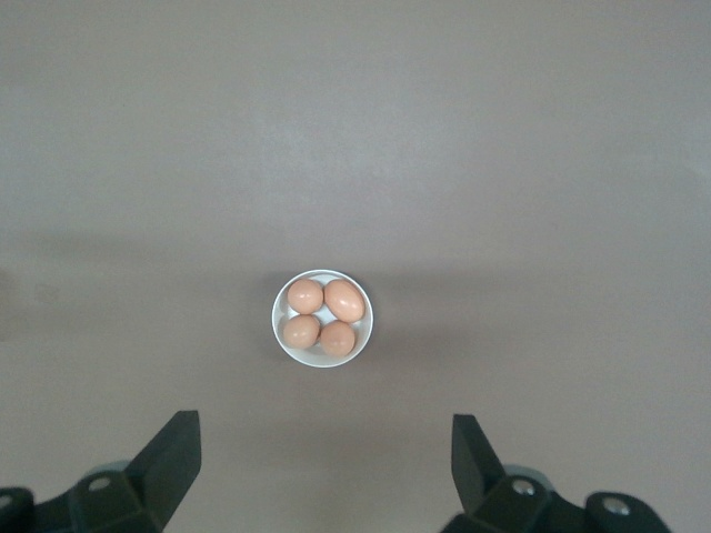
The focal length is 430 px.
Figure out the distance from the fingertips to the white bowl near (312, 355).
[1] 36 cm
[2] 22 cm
1
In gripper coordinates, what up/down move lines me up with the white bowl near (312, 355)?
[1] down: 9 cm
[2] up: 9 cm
1
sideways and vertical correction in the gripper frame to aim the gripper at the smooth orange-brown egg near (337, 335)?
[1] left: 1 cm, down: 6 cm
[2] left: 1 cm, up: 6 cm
1
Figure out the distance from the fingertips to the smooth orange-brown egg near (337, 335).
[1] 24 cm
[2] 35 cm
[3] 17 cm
2
